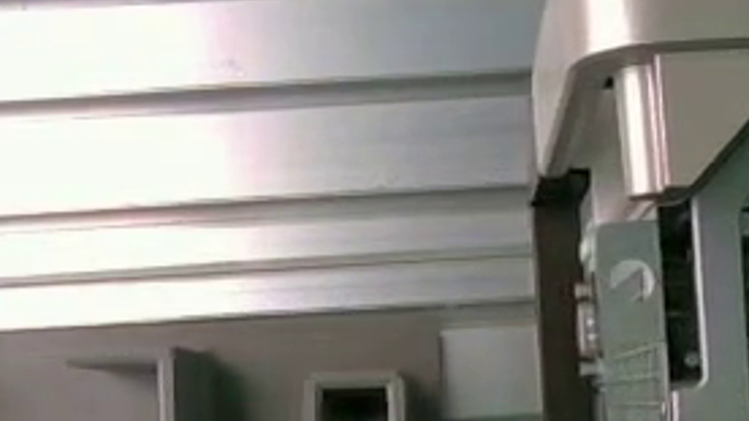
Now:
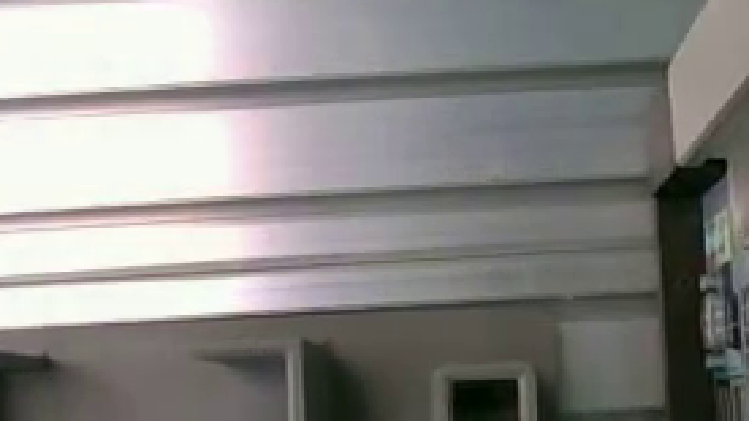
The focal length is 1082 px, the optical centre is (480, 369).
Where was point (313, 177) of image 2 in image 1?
[200, 186]
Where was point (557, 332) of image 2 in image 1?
[440, 340]
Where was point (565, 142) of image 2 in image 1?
[450, 151]
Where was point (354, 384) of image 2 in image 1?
[237, 391]
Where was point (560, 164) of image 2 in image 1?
[444, 173]
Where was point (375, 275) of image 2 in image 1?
[261, 283]
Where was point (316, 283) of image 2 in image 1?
[202, 291]
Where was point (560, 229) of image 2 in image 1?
[444, 237]
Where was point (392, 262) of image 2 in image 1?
[277, 270]
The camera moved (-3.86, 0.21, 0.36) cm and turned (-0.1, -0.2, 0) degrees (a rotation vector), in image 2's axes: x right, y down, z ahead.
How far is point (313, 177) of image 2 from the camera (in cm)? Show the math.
Same point in image 1: (200, 186)
Lens distortion: small
Without the rotation = (200, 186) rotated by (0.1, 0.2, 0) degrees = (204, 184)
Disparity in x = 204 - 313 = -109 px
Pixels from centre = 204 - 480 = -276 px
Depth = (focal length * move right - pixels from centre * move ahead) / disparity = (1082 * (-3.86) - (-276) * 0.36) / (-109) = (-4176.52 - (-99.36)) / (-109) = -4077.16 / (-109) = 37.4 cm
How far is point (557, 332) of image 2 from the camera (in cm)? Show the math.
Same point in image 1: (440, 340)
Lens distortion: small
Without the rotation = (440, 340) rotated by (0.1, 0.2, 0) degrees = (444, 338)
Disparity in x = 444 - 557 = -113 px
Pixels from centre = 444 - 480 = -36 px
Depth = (focal length * move right - pixels from centre * move ahead) / disparity = (1082 * (-3.86) - (-36) * 0.36) / (-113) = (-4176.52 - (-12.96)) / (-113) = -4163.56 / (-113) = 36.8 cm
